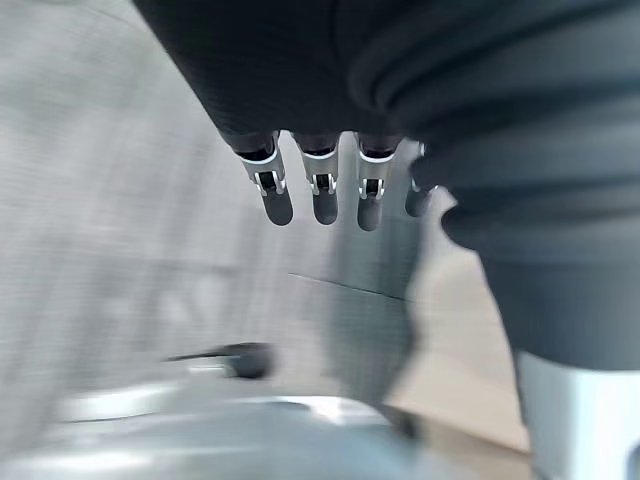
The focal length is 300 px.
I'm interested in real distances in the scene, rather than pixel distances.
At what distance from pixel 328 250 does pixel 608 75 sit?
636 mm

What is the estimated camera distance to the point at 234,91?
76 mm

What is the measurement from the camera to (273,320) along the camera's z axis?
1.898 feet

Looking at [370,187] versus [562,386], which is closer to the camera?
[562,386]

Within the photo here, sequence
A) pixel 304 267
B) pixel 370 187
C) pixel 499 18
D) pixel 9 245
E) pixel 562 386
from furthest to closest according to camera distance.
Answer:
pixel 304 267
pixel 9 245
pixel 370 187
pixel 562 386
pixel 499 18

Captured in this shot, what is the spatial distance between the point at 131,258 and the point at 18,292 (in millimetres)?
146

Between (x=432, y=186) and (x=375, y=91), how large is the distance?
24 millimetres

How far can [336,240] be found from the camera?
690mm

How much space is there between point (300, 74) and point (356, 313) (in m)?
0.630

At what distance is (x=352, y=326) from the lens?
2.155ft

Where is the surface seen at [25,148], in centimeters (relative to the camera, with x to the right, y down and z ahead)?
(-47.9, -15.9, 47.4)

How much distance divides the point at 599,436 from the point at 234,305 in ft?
1.760

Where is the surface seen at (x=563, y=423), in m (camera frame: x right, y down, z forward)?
(0.050, 0.037, 0.064)

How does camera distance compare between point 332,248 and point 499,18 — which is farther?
point 332,248

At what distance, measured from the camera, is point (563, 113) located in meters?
0.046

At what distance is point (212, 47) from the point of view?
0.209ft

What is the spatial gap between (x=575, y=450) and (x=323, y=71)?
98mm

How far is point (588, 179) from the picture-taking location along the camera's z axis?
0.156ft

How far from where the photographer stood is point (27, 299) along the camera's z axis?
0.429 meters

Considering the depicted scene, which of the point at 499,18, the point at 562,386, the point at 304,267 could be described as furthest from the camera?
the point at 304,267

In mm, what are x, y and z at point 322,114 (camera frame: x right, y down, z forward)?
(-2, -37, 82)

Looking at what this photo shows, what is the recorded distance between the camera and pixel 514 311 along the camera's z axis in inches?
2.60

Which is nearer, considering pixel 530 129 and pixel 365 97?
pixel 530 129
